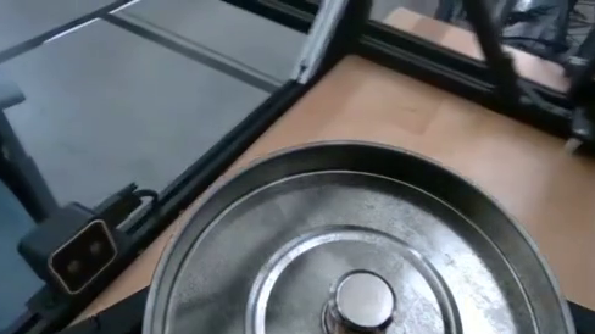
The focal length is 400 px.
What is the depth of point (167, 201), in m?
0.337
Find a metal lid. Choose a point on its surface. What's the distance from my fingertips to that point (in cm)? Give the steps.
Where the fingertips would meet: at (343, 285), depth ≈ 10.9 cm
Metal lid: at (361, 304), depth ≈ 7.5 cm
Ahead = object depth - fingertip depth = 7.5 - 10.9 = -3.4 cm
Right of the fingertips ≈ 0.0 cm
Down from the fingertips ≈ -0.2 cm
Total distance = sqrt(ahead^2 + right^2 + down^2) = sqrt((-3.4)^2 + 0.0^2 + (-0.2)^2) = 3.4 cm
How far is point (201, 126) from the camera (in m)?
1.576
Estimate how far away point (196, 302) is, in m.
0.079
